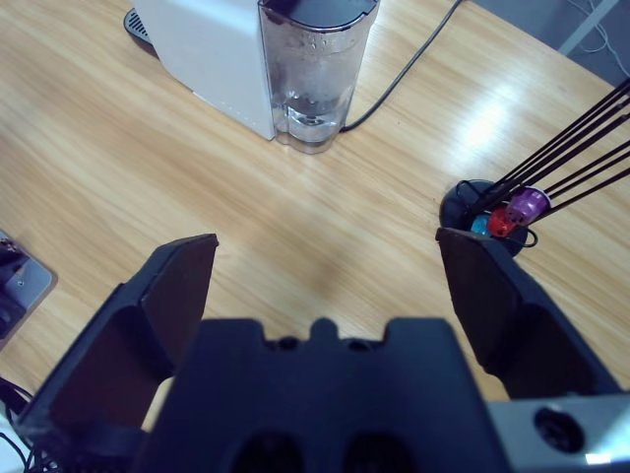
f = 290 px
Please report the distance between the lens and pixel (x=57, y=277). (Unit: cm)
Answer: 32 cm
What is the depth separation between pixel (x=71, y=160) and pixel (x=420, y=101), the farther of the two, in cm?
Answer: 7 cm
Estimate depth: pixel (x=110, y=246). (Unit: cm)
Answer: 33 cm
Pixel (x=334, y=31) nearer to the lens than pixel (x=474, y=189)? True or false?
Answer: true
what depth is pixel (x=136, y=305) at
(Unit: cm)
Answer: 7 cm
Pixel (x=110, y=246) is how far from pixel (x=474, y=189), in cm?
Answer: 44 cm
